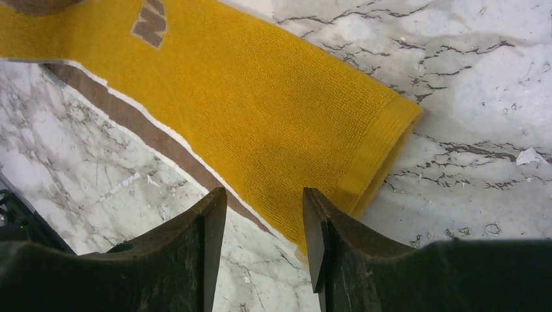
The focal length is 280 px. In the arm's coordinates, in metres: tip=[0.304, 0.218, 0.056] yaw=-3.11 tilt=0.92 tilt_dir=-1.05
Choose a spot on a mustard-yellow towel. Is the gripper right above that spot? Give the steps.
Mustard-yellow towel: at (290, 121)
Where the gripper would land: (294, 182)
Error right in the picture: about -0.002 m
Error up in the picture: about 0.038 m
Picture right, in the arm's axes = (cos(yaw), sin(yaw)) = (cos(-3.11), sin(-3.11)) = (-1.000, -0.032)
Picture up, in the arm's axes = (-sin(yaw), cos(yaw)) = (0.032, -1.000)
Move = error right * picture right + error up * picture up = -0.002 * (-1.000, -0.032) + 0.038 * (0.032, -1.000) = (0.003, -0.038) m
New position = tip + move = (0.304, 0.218) + (0.003, -0.038) = (0.307, 0.180) m
Length of the move = sqrt(0.003^2 + (-0.038)^2) = 0.038 m
Lined up (within 0.02 m)? 0.038 >= 0.02, so no
